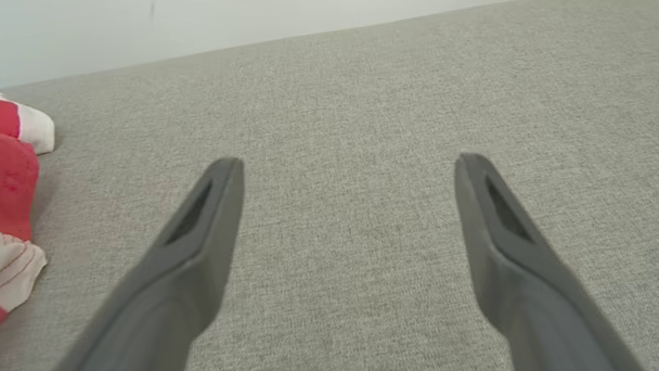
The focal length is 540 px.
<question>How far does the spot at pixel <591, 131> lie from the point of view of this shot, in centimeters?</question>
<answer>27.2</answer>
<question>For this image, is the spot at pixel <384, 232> less than 10 cm away from the camera?</question>
<answer>No</answer>
<question>Say the depth of the spot at pixel <292, 59>. (Unit: centimeters)</question>
<answer>40.5</answer>
<question>Which is further into the scene, the spot at pixel <399, 321> or the spot at pixel <75, 369>?</question>
<answer>spot at pixel <399, 321></answer>
<question>Is the spot at pixel <285, 319> or the spot at pixel <214, 225> the nearer one?</question>
<answer>spot at pixel <214, 225></answer>
<question>Distance, the spot at pixel <384, 232> to the spot at pixel <591, 131>, in centimeters?</question>
<answer>13.0</answer>
